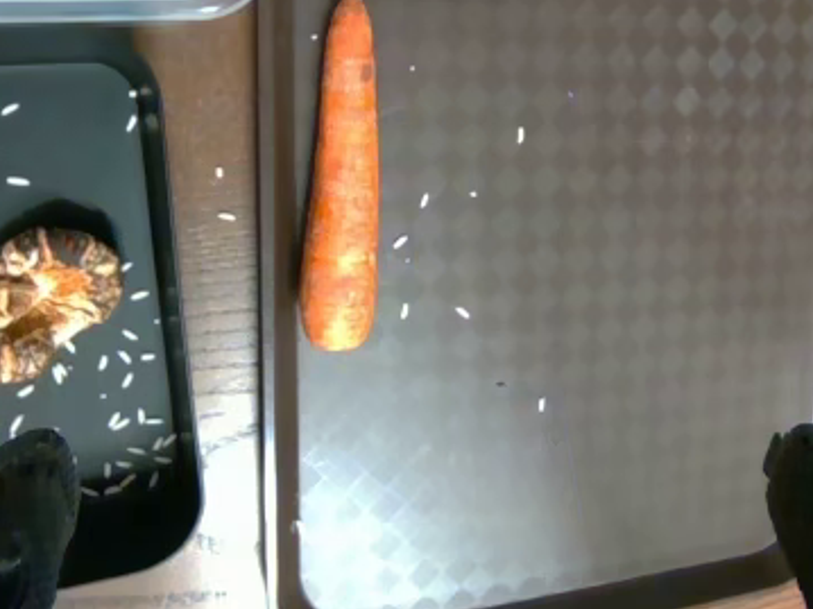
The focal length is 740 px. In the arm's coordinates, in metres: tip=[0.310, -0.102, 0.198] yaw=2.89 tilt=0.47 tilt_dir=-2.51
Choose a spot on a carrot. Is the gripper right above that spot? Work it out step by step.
Carrot: at (340, 243)
Spot straight below the gripper: (264, 245)
Error right in the picture ≈ 0.026 m
Error up in the picture ≈ 0.003 m
Picture right, in the arm's axes = (cos(yaw), sin(yaw)) = (cos(2.89), sin(2.89)) = (-0.969, 0.249)
Picture up, in the arm's axes = (-sin(yaw), cos(yaw)) = (-0.249, -0.969)
Move = error right × picture right + error up × picture up = 0.026 × (-0.969, 0.249) + 0.003 × (-0.249, -0.969) = (-0.026, 0.004) m
New position = tip + move = (0.310, -0.102) + (-0.026, 0.004) = (0.284, -0.098) m
Length of the move = √((-0.026)² + 0.004²) = 0.026 m
Lined up (within 0.02 m)? 0.026 ≥ 0.02, so no
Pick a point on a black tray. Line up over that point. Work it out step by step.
Black tray: at (73, 73)
Spot straight below the gripper: (264, 245)
Error right in the picture ≈ -0.066 m
Error up in the picture ≈ 0.064 m
Picture right, in the arm's axes = (cos(yaw), sin(yaw)) = (cos(2.89), sin(2.89)) = (-0.969, 0.249)
Picture up, in the arm's axes = (-sin(yaw), cos(yaw)) = (-0.249, -0.969)
Move = error right × picture right + error up × picture up = -0.066 × (-0.969, 0.249) + 0.064 × (-0.249, -0.969) = (0.048, -0.078) m
New position = tip + move = (0.310, -0.102) + (0.048, -0.078) = (0.358, -0.180) m
Length of the move = √(0.048² + (-0.078)²) = 0.092 m
Already lined up (within 0.02 m)? 0.092 ≥ 0.02, so no
